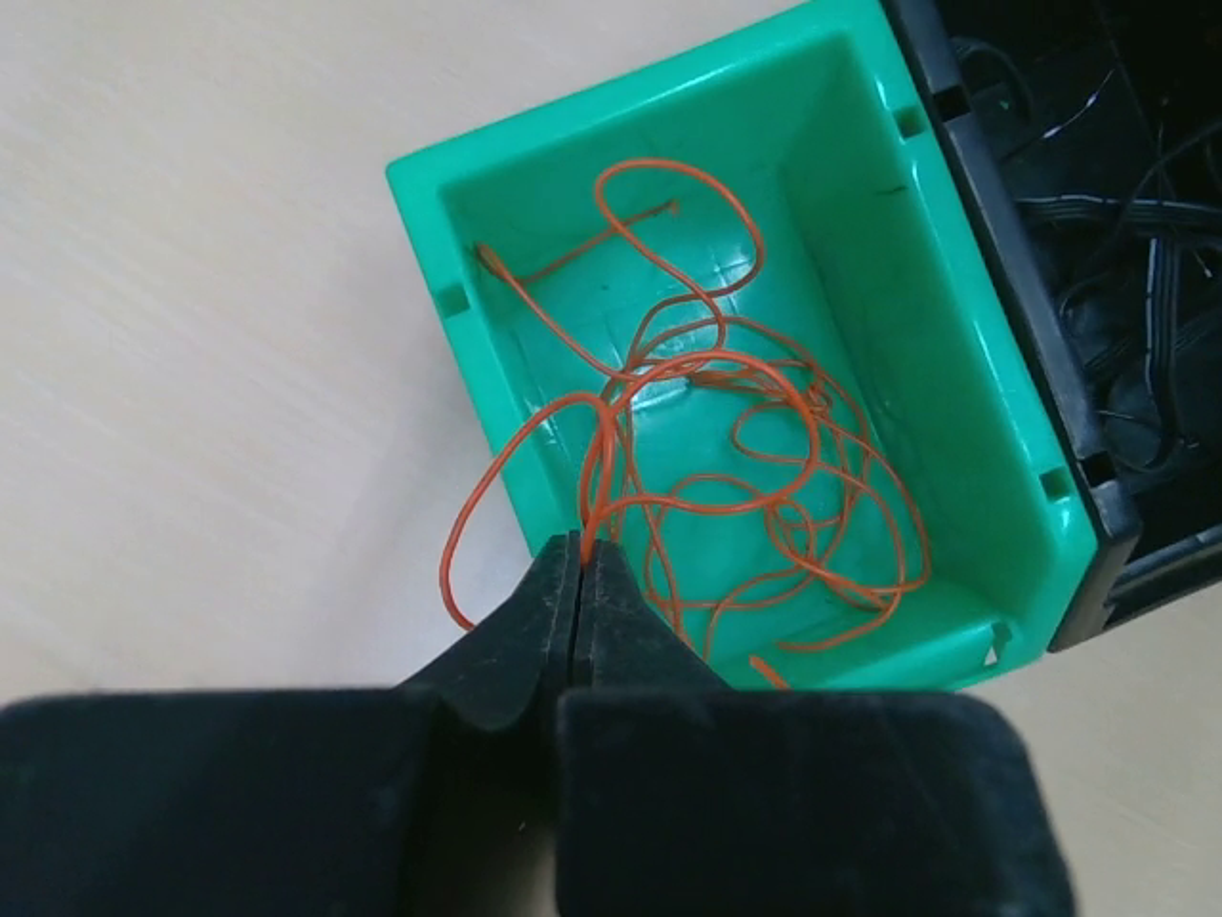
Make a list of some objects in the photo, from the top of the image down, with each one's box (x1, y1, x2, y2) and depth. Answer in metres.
green plastic bin: [388, 0, 1098, 688], 0.203 m
black plastic bin: [886, 0, 1222, 650], 0.240 m
black cable: [951, 36, 1035, 124], 0.180 m
black cable: [1016, 195, 1222, 235], 0.228 m
black cable: [1142, 239, 1182, 472], 0.206 m

